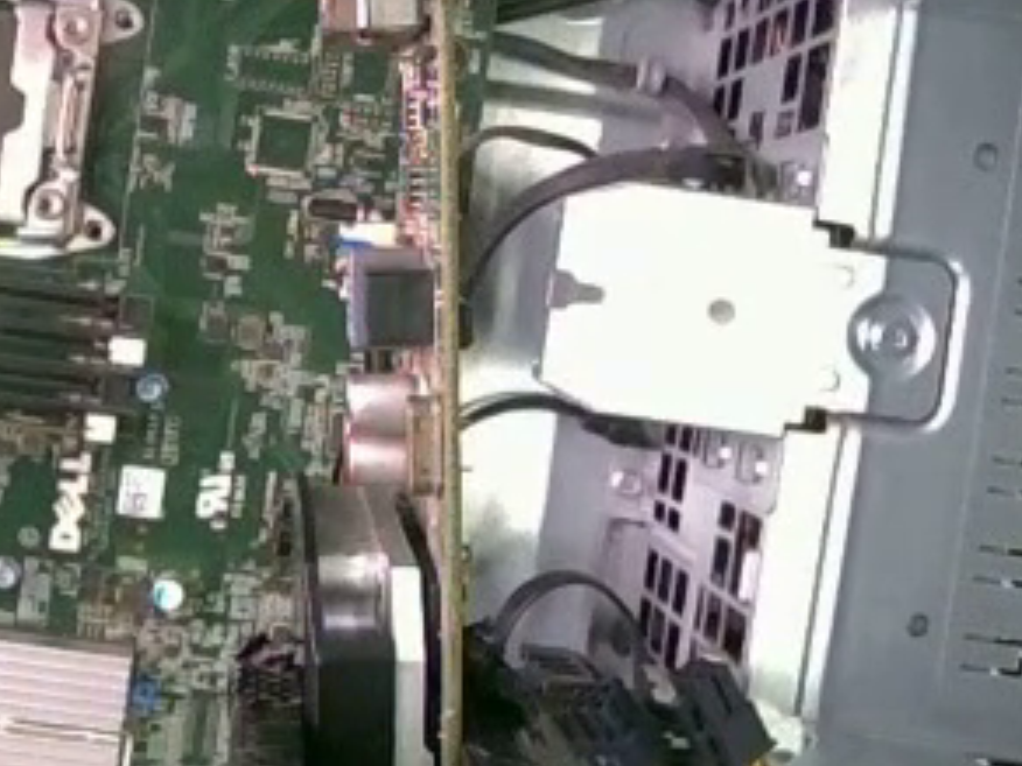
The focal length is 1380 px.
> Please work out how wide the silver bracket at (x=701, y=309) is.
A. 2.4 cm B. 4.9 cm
B
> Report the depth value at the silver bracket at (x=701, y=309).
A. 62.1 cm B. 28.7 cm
B
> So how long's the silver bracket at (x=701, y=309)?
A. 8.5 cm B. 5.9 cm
A
